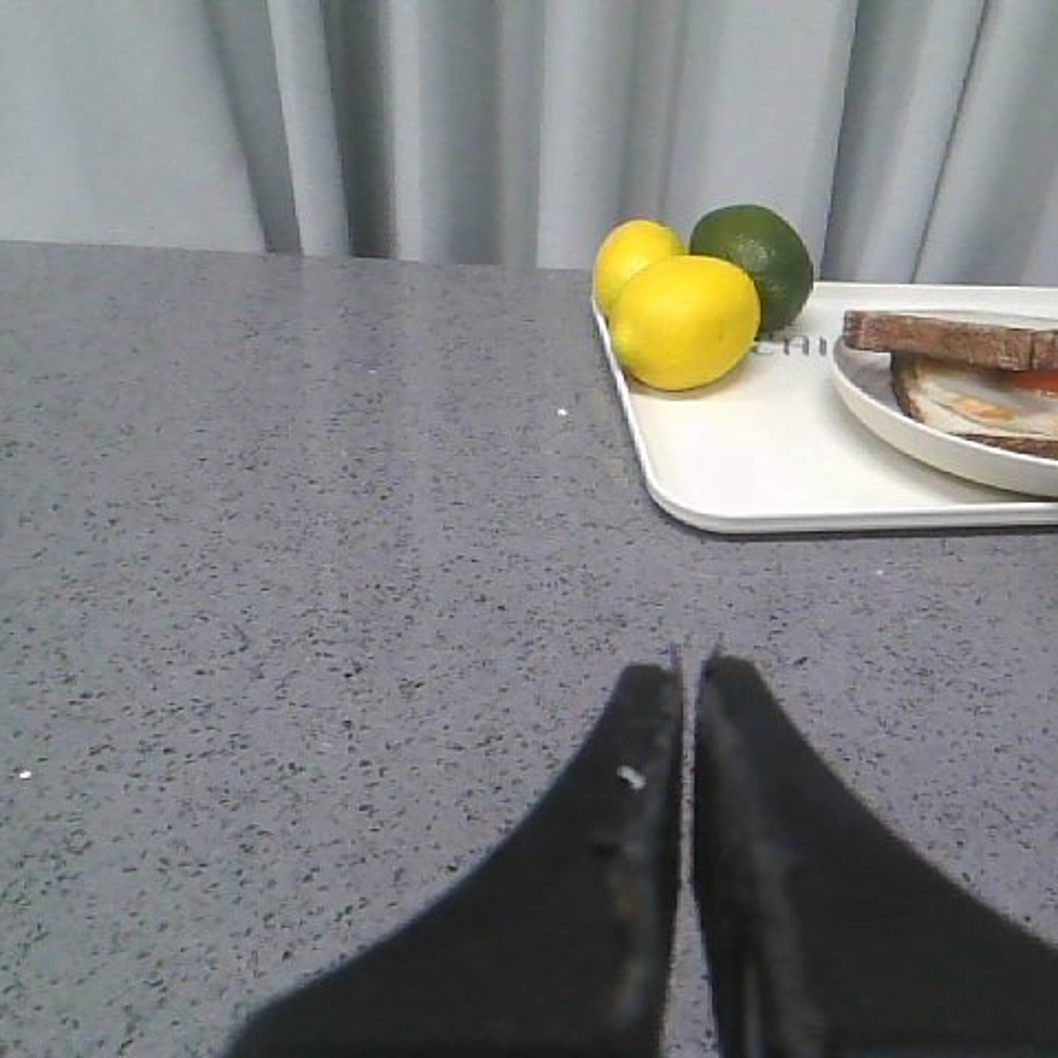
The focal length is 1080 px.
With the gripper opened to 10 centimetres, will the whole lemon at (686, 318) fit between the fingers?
Yep.
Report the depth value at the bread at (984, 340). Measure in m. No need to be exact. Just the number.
0.48
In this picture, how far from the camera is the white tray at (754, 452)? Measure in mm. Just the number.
495
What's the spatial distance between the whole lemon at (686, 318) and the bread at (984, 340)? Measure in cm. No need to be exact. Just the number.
14
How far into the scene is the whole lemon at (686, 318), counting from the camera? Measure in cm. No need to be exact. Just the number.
51
